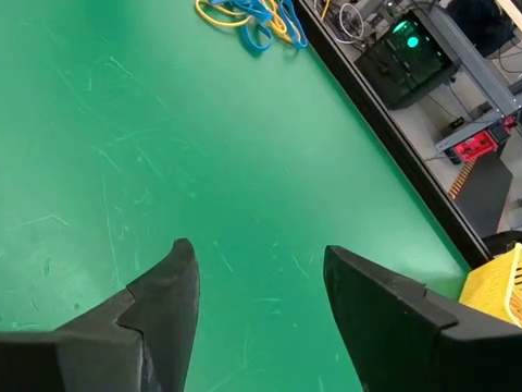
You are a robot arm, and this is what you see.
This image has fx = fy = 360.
After exchanging the two side halves of this picture, would the right half contain the black frame rail at pixel [468, 243]?
Answer: no
In the camera image, with column numbers increasing rightward, does the black frame rail at pixel [468, 243] have a smaller or larger column number than the gripper?
Answer: larger
